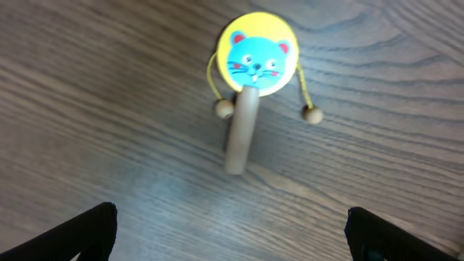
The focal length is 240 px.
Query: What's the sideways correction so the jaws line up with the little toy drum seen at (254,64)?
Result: 1.4cm to the right
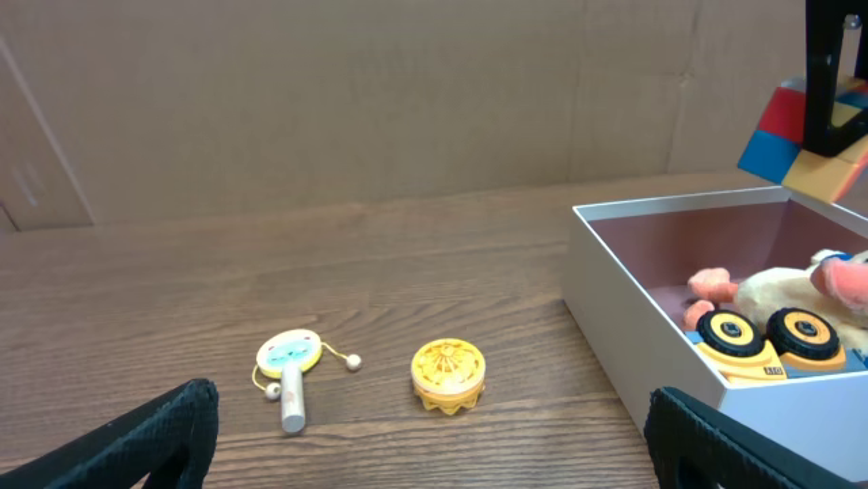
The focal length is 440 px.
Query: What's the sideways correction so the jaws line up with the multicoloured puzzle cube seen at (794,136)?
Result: 19.2cm to the right
